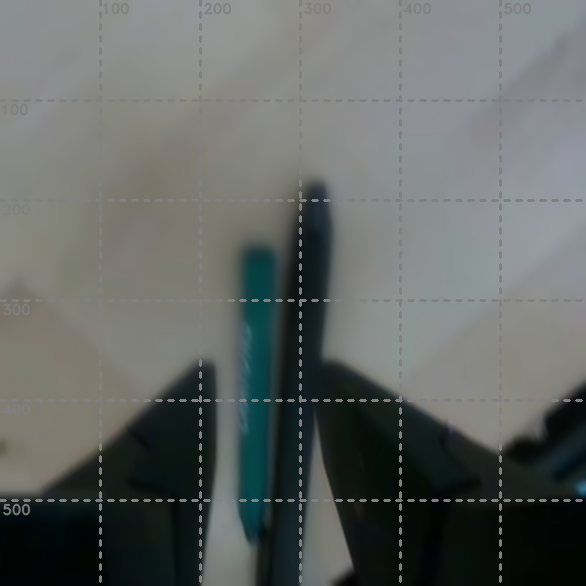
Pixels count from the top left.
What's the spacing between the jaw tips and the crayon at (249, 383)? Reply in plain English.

Estimated at 3.3 cm.

